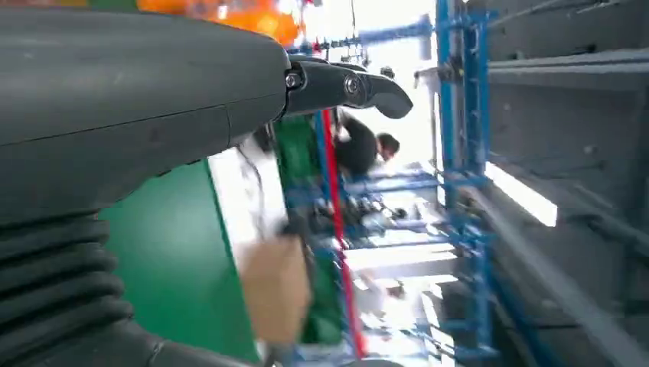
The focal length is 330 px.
The range from the camera to the spot at pixel (311, 131) is 7.5 ft.
